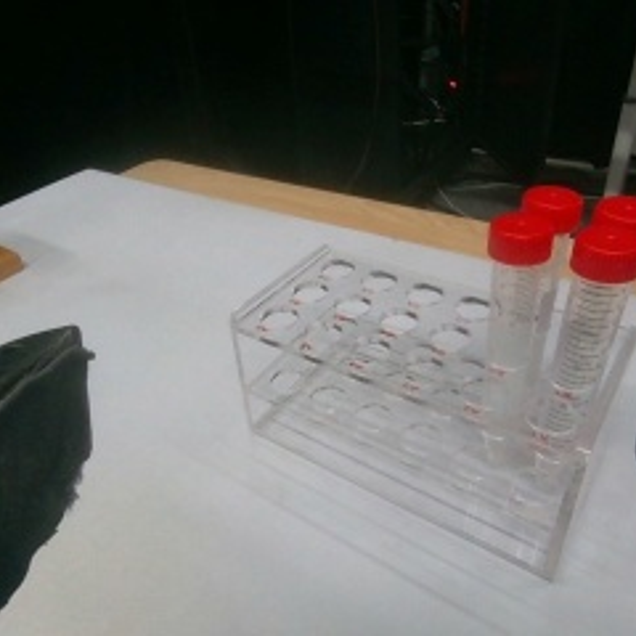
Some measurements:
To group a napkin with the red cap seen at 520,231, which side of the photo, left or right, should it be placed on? right
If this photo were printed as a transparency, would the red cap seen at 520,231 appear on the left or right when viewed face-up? right
